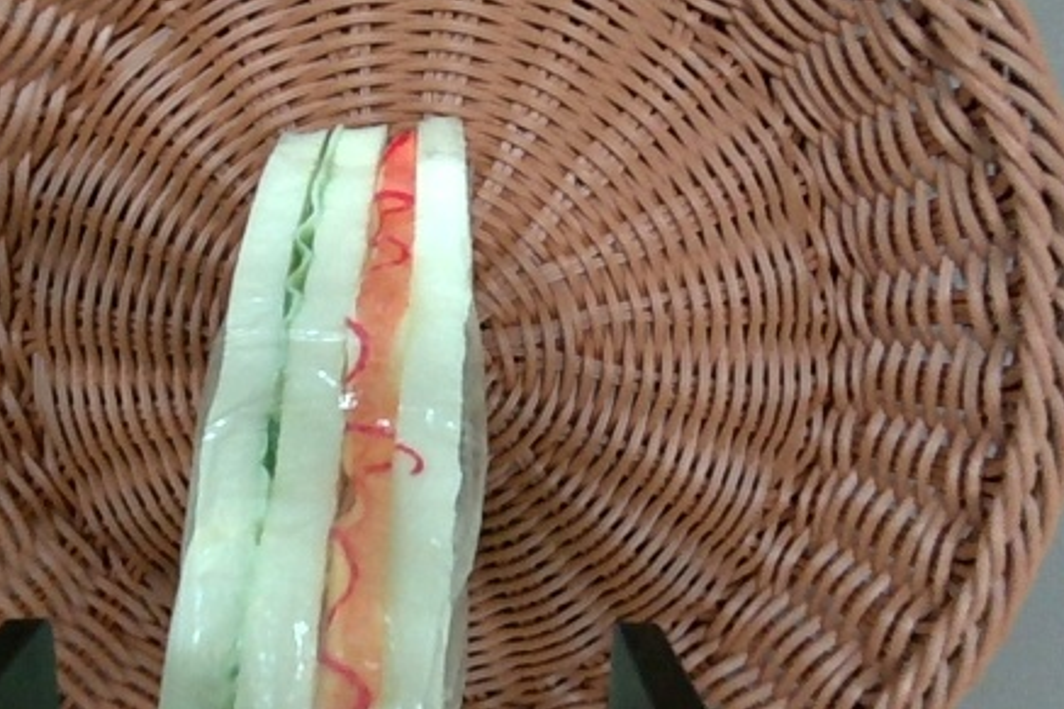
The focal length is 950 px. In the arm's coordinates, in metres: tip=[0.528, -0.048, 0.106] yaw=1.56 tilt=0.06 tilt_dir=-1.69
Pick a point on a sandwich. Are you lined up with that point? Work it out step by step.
Sandwich: at (332, 517)
Spot straight below the gripper: (340, 636)
Offset right in the picture ≈ -0.002 m
Offset up in the picture ≈ 0.020 m
Picture right, in the arm's axes = (cos(yaw), sin(yaw)) = (cos(1.56), sin(1.56)) = (0.011, 1.000)
Picture up, in the arm's axes = (-sin(yaw), cos(yaw)) = (-1.000, 0.011)
Move = offset right × picture right + offset up × picture up = -0.002 × (0.011, 1.000) + 0.020 × (-1.000, 0.011) = (-0.020, -0.002) m
Target = tip + move = (0.528, -0.048) + (-0.020, -0.002) = (0.508, -0.050) m
Distance to move = √((-0.020)² + (-0.002)²) = 0.02010 m
Lined up (within 0.02 m)? 0.02010 ≥ 0.02, so no
